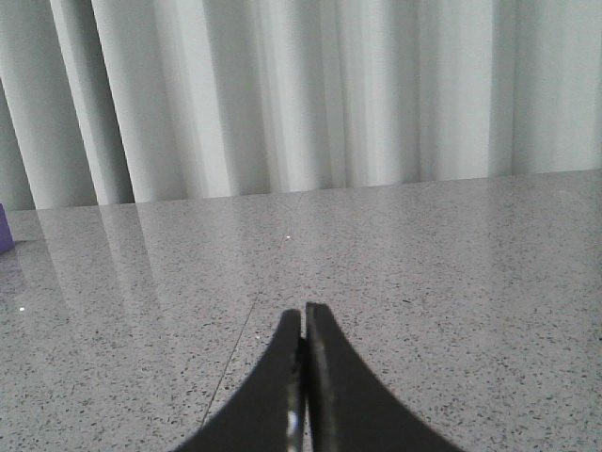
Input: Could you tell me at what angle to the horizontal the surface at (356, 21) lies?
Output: 88°
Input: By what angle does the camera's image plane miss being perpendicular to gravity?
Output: 71°
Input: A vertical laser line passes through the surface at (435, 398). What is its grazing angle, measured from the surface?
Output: 90°
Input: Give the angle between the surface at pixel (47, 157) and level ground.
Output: 90°
